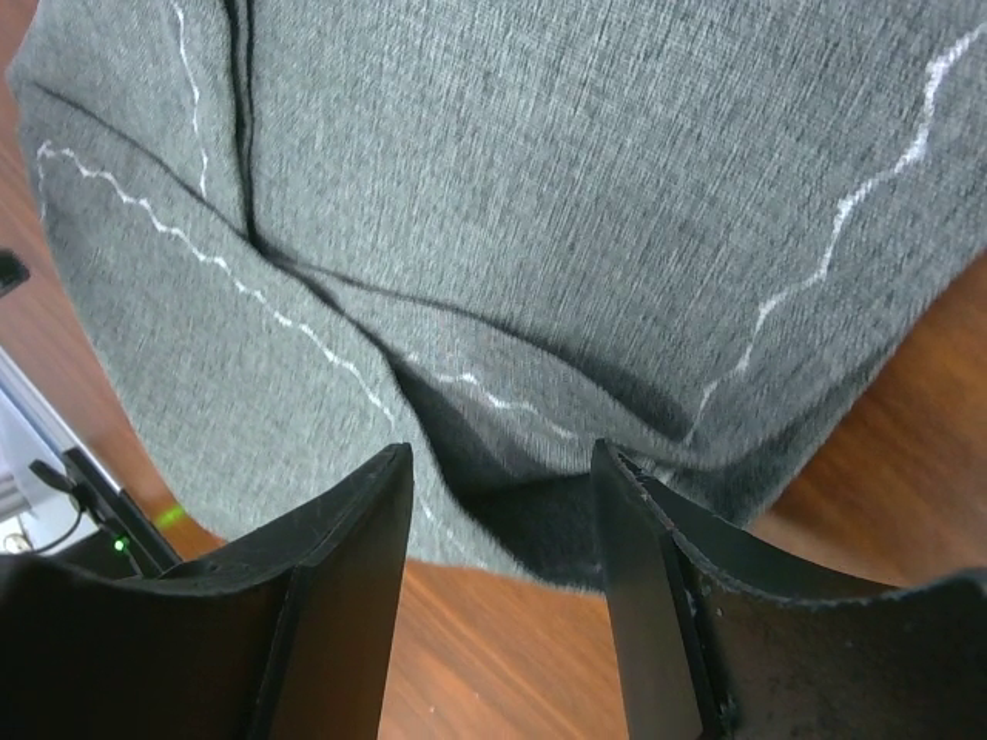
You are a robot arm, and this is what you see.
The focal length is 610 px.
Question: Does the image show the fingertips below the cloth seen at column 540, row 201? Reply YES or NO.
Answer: YES.

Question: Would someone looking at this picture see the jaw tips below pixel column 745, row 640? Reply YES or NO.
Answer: NO.

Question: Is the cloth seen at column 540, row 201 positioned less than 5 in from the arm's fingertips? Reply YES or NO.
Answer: YES.

